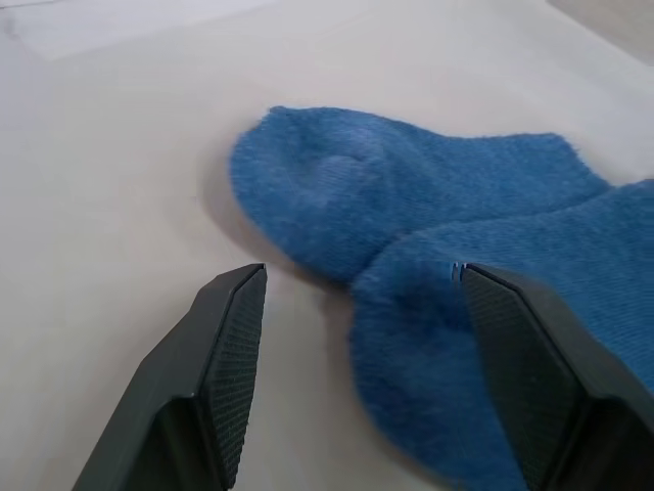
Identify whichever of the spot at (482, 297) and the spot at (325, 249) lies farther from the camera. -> the spot at (325, 249)
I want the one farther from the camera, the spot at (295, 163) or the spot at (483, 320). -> the spot at (295, 163)
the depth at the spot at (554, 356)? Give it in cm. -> 6.3 centimeters
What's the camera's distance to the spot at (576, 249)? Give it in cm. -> 13.8 centimeters
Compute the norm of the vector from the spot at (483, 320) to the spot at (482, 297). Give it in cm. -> 0.5 centimeters
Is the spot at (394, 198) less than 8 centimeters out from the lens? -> no
